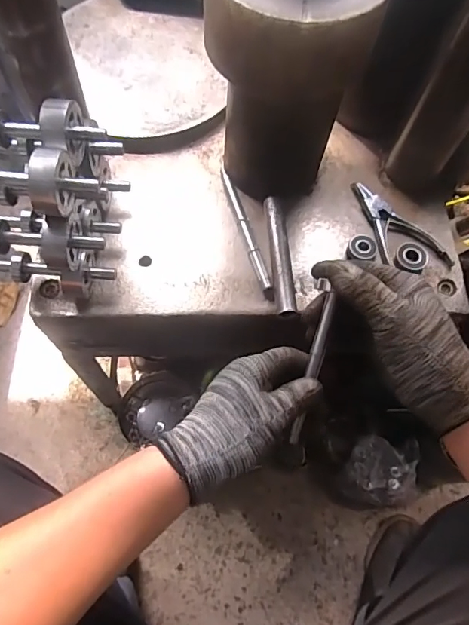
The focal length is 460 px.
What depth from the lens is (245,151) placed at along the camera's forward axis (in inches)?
18.87

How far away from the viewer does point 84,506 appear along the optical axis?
30.9 cm

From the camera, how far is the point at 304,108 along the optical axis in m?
0.402

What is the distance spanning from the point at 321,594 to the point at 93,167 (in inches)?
29.09

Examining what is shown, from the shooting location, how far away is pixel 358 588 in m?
0.759

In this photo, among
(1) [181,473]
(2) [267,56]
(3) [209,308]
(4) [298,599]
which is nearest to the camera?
(1) [181,473]

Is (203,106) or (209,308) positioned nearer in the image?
(209,308)

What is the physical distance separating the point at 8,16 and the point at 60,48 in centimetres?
5.4

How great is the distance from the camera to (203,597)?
74.3 cm

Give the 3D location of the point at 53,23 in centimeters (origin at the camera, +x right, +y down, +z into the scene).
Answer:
(-14.9, -23.7, 37.5)

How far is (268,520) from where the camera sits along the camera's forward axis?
31.27 inches

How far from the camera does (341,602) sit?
0.751 m

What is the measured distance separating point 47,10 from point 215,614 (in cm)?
82.8

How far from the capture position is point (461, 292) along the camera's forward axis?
49.5cm

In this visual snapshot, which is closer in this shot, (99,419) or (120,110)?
(120,110)

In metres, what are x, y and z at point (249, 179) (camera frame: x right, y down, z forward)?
(0.015, -0.148, 0.513)

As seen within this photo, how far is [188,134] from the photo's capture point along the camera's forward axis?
1.805 feet

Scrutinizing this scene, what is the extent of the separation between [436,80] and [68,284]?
403 mm

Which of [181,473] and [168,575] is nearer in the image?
[181,473]

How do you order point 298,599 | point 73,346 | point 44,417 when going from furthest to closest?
point 44,417 > point 298,599 > point 73,346

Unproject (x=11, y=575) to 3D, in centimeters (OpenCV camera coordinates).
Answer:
(-14.2, 16.7, 28.5)

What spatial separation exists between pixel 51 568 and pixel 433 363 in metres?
0.290

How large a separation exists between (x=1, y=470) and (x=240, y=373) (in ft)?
0.736
